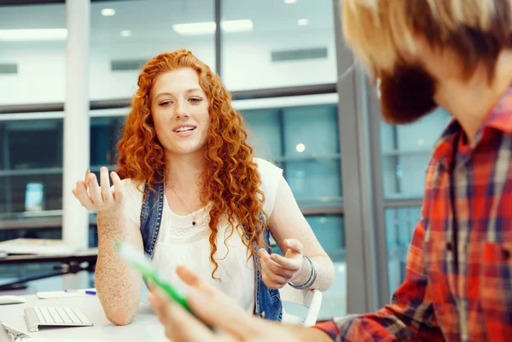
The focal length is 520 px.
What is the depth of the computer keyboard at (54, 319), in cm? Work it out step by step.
Edge pixels: (25, 320), (85, 314)
Real size ≈ 17.5 cm
Apparent size = √((85 − 25)² + (320 − 314)²) = 60 px
Depth = focal length × real size ÷ apparent size = 520 × 17.5 ÷ 60 = 151.7 cm
